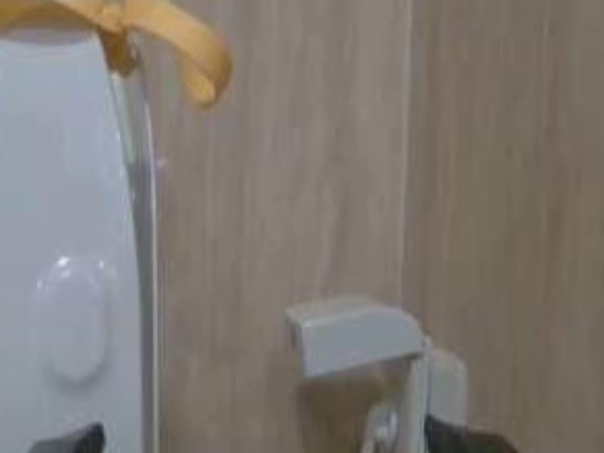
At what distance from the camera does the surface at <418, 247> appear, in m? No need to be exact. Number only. 0.72
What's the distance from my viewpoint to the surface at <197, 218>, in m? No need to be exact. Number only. 0.68
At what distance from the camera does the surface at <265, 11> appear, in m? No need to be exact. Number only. 0.71
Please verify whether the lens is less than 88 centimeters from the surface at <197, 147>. Yep.
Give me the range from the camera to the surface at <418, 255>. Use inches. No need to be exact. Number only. 28
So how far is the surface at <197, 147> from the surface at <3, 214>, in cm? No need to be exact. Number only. 38
